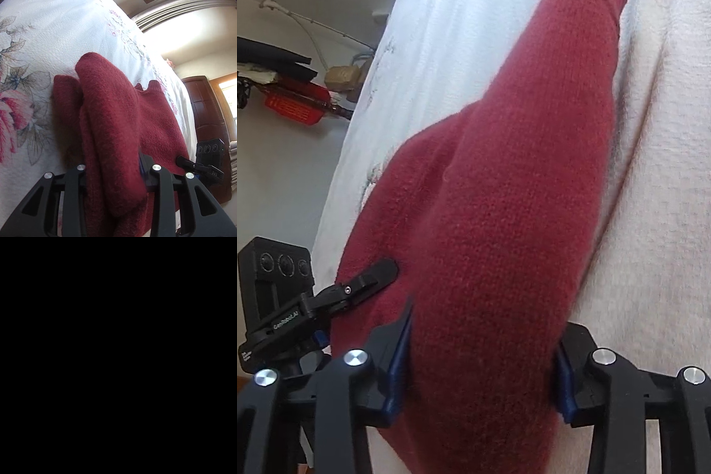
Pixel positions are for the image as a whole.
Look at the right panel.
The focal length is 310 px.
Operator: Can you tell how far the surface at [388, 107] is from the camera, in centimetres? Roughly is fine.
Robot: 59 cm.
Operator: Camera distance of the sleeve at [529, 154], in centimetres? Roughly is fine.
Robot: 10 cm.
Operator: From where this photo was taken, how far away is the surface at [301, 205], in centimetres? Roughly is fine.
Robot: 207 cm.
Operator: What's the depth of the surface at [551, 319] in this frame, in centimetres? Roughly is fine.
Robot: 9 cm.
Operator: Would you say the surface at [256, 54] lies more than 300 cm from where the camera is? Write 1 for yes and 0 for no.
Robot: 0
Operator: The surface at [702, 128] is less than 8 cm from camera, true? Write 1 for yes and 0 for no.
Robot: 0
